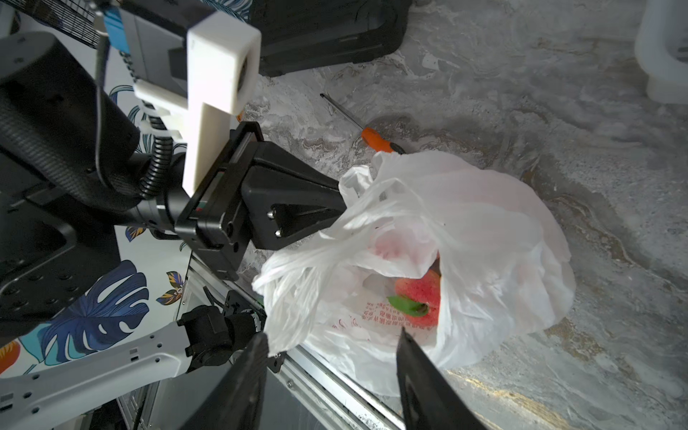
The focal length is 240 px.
To reach the screwdriver, the hand has to go right.
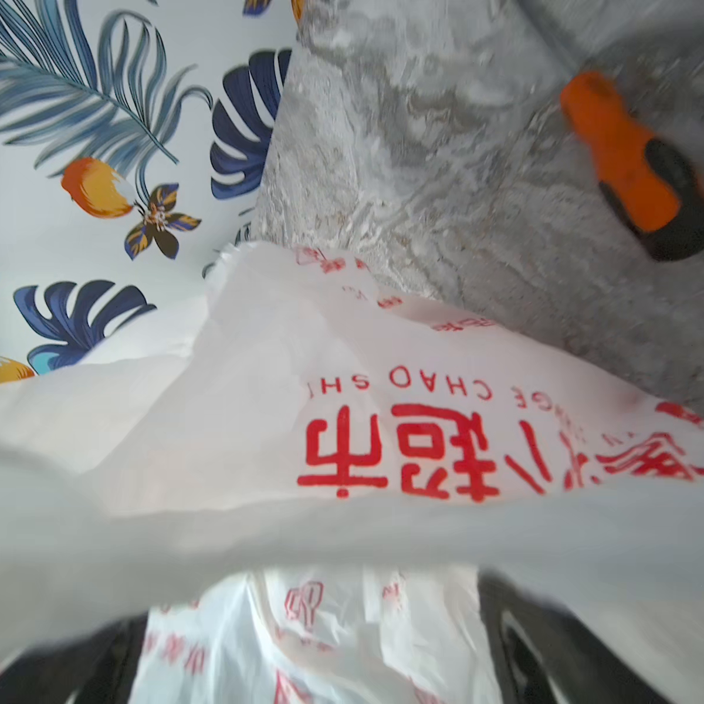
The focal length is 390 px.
To reach the orange-handled screwdriver, the hand has to go right.
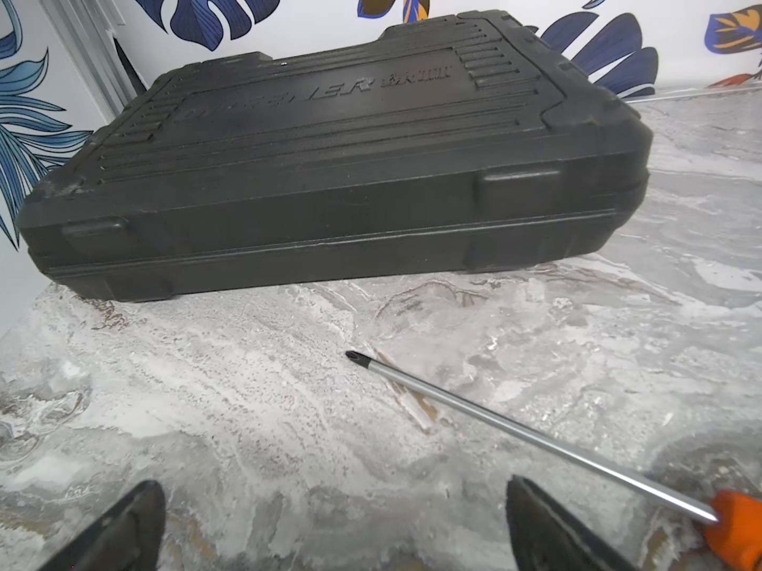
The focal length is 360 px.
To reach the screwdriver, the hand has to go right.
